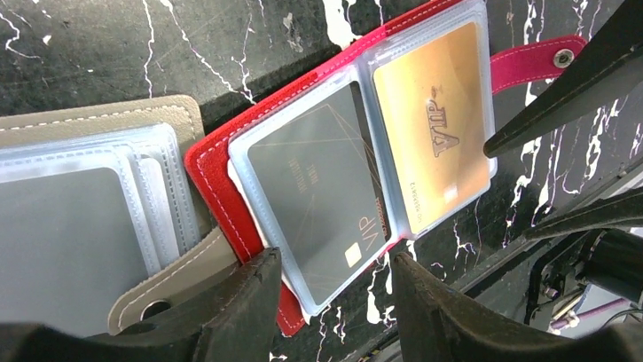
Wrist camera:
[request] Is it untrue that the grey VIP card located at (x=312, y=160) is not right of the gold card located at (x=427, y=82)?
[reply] No.
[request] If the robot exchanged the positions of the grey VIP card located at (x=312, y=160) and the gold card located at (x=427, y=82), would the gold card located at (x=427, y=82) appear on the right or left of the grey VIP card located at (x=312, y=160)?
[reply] Left.
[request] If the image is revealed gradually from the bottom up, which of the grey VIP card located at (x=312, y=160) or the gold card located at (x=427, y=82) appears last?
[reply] The gold card.
